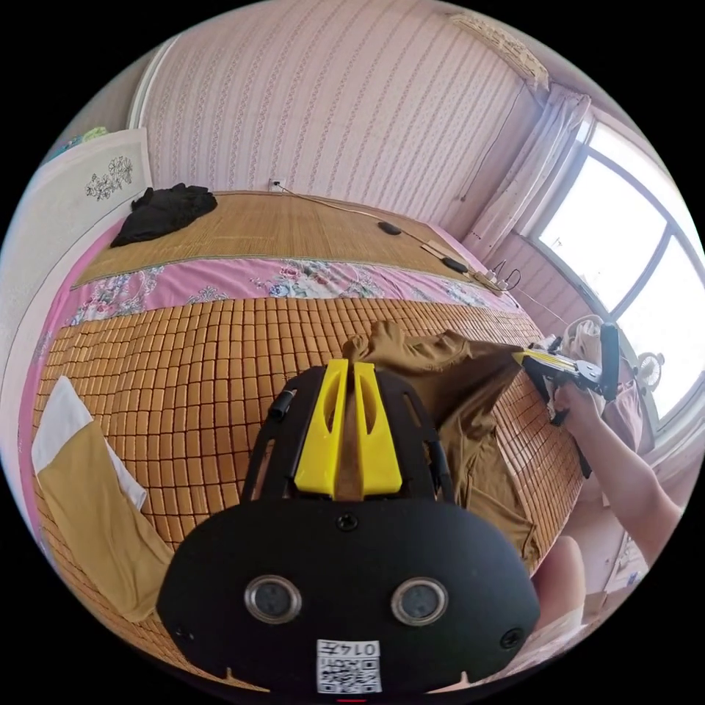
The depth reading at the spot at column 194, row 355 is 31.9 centimeters.
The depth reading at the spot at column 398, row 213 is 133.9 centimeters.
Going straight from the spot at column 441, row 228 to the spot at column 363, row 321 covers 165.2 centimeters.
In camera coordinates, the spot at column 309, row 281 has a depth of 53.9 centimeters.
